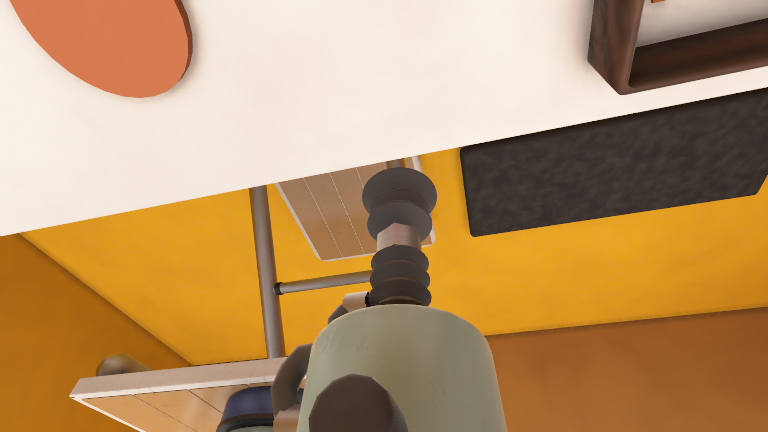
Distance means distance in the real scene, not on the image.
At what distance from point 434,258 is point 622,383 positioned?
3.916 ft

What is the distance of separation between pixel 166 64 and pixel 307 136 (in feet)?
0.52

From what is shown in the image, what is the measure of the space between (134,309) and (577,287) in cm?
246.6

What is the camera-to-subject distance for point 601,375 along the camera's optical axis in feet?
6.49

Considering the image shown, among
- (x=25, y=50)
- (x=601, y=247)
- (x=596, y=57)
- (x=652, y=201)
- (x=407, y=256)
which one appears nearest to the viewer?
(x=407, y=256)

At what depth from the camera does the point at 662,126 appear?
124.7 cm

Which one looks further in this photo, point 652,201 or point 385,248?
point 652,201

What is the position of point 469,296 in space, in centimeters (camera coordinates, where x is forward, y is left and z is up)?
(200.9, -46.0, -43.3)

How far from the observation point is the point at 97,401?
53.8 centimetres

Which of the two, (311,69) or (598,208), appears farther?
(598,208)

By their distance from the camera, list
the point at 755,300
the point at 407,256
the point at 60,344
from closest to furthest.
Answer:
the point at 407,256
the point at 60,344
the point at 755,300

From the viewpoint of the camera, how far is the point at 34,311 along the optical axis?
1745mm

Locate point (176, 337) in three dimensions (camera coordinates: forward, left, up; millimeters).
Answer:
(2384, 1324, -775)

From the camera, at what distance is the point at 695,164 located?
1.35 m

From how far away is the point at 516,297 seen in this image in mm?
2007

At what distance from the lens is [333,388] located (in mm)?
51

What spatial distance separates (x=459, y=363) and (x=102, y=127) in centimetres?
53.3

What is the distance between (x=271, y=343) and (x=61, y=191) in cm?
66.4

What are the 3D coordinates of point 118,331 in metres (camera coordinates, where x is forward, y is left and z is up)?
(2.142, 1.523, -0.662)

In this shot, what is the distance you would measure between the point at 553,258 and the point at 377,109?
1617 mm

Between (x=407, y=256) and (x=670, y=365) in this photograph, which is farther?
(x=670, y=365)

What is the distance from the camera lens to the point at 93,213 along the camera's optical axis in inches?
21.46

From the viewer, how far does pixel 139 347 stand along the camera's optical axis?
2.26 metres
